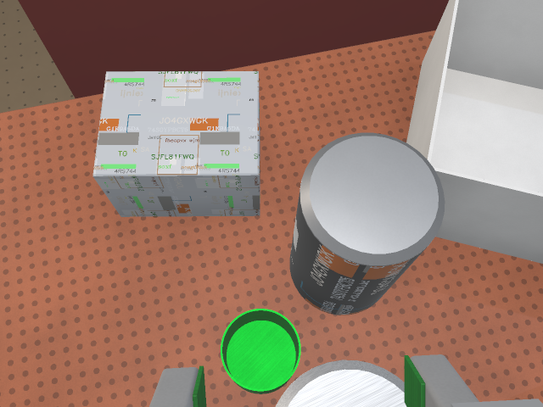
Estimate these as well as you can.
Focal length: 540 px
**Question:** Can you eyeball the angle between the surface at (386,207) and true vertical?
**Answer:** 90°

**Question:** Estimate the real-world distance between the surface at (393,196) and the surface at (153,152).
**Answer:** 0.14 m

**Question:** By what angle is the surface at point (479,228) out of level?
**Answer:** 90°

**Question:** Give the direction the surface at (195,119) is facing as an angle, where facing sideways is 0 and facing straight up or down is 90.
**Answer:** 90°

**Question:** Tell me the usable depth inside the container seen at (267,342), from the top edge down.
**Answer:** 0.03 m

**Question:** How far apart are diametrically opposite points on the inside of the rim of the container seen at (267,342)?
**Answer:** 0.04 m

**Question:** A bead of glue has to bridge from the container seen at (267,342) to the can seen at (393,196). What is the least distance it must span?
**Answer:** 0.02 m

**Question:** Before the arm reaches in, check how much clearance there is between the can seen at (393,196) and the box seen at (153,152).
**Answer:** 0.03 m

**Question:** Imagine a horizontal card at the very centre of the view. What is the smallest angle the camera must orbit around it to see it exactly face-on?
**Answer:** 22°

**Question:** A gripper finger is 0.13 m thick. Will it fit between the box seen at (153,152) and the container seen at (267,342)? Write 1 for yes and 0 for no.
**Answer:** 0

